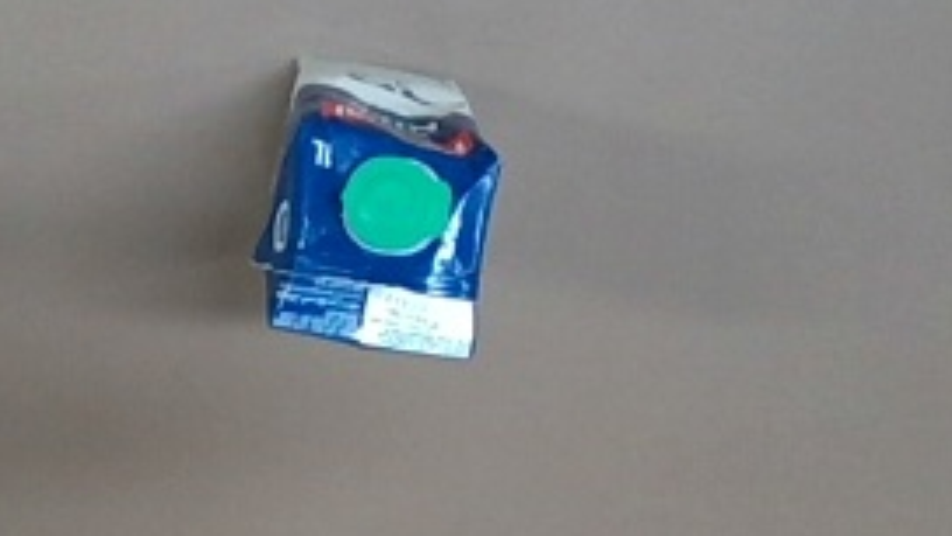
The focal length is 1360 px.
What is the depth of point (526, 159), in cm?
64.8
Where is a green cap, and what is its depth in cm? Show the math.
Pixel: (397, 208)
Edges: (344, 206), (453, 206)
Span in the image = 453 − 344 = 109 px
Physical span ≈ 3.6 cm
Distance from the camera = focal length × physical span / span in the image = 1360 × 3.6 / 109 = 44.9 cm
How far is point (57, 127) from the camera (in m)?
0.64
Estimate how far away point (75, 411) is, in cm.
66.8
